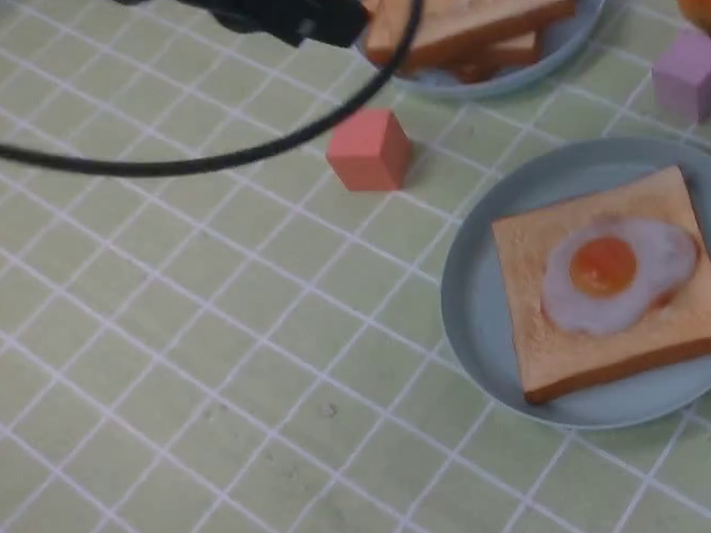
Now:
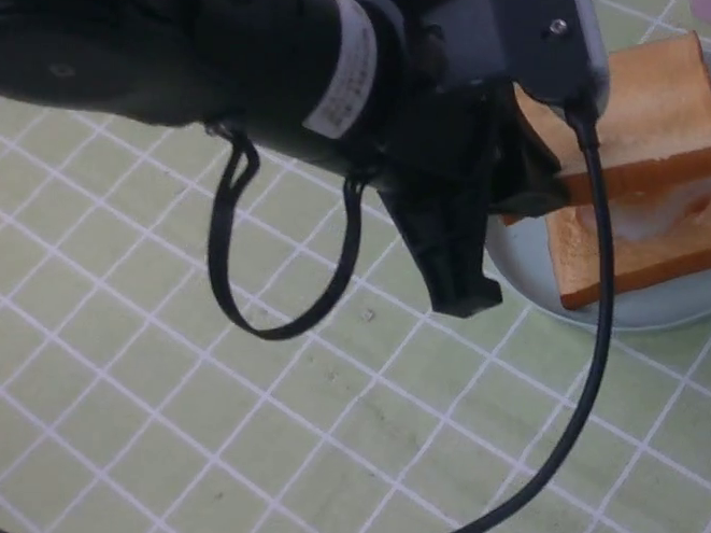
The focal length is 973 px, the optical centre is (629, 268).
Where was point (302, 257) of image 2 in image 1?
[264, 350]
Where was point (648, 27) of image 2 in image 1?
[613, 115]
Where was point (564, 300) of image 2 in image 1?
[527, 396]
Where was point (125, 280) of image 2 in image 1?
[82, 372]
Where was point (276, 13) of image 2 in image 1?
moved
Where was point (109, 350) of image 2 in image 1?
[64, 446]
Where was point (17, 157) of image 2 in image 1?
out of view
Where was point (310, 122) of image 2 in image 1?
moved
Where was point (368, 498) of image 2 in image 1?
out of view
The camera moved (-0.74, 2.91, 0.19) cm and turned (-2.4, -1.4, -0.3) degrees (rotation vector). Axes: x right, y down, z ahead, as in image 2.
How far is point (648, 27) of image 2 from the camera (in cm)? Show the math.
Same point in image 1: (613, 115)
Lens distortion: small
Corrected for the turn = (613, 115) rotated by (2.4, 1.4, 0.3) degrees = (638, 73)
Parallax in y = 73 - 27 = 46 px
Pixels from centre = 73 - 268 = -195 px
Depth = (focal length · move down - pixels from centre · move ahead) / parallax = (973 · 2.91 - (-195) · 0.19) / 46 = (2831.43 - (-37.05)) / 46 = 2868.48 / 46 = 62.4 cm
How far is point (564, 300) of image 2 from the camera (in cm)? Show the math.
Same point in image 1: (527, 396)
Lens distortion: small
Corrected for the turn = (527, 396) rotated by (2.4, 1.4, 0.3) degrees = (551, 354)
Parallax in y = 354 - 300 = 54 px
Pixels from centre = 354 - 268 = 86 px
Depth = (focal length · move down - pixels from centre · move ahead) / parallax = (973 · 2.91 - 86 · 0.19) / 54 = (2831.43 - 16.34) / 54 = 2815.09 / 54 = 52.1 cm
